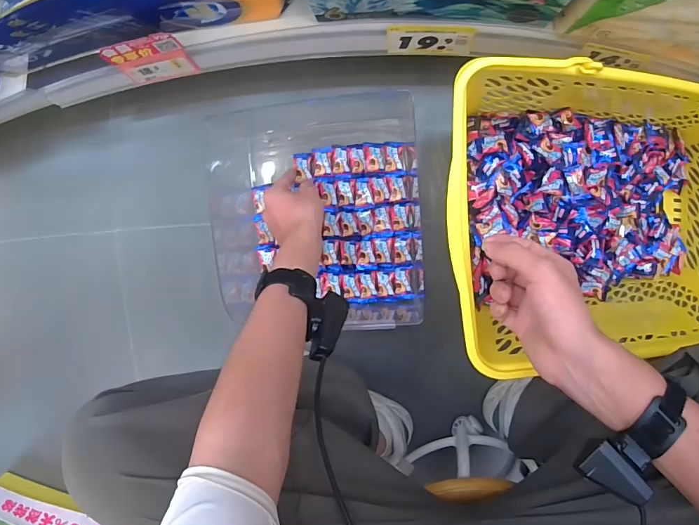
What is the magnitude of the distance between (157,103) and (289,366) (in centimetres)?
52.6

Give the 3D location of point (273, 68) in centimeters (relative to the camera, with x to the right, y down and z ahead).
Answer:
(-11.6, -30.4, 62.1)

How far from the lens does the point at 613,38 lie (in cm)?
38.4

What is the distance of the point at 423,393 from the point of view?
669 millimetres

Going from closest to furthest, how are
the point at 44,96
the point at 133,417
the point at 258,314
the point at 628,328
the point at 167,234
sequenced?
the point at 133,417
the point at 258,314
the point at 628,328
the point at 44,96
the point at 167,234

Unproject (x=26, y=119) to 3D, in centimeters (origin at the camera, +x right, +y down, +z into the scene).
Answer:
(-60.5, -28.7, 61.8)

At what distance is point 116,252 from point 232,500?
0.583 metres

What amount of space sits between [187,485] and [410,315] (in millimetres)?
438

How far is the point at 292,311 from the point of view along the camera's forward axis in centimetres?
38.1

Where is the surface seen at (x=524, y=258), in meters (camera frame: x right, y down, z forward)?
(0.137, -0.005, 0.320)

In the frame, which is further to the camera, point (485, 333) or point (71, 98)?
point (71, 98)

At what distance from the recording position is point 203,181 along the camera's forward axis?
0.636m

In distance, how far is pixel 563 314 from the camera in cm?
28.7

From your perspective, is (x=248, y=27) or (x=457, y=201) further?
(x=248, y=27)

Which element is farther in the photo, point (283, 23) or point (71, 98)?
point (71, 98)

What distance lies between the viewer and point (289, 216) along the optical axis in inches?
19.04

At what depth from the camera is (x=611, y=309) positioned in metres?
0.491

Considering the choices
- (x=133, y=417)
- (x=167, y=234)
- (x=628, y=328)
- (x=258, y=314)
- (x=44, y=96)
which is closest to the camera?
(x=133, y=417)

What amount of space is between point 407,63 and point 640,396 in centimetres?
55.2

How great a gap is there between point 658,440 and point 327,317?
0.328m

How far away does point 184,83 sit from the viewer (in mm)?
623

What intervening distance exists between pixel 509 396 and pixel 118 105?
2.545 ft

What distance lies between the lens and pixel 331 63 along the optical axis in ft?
2.016
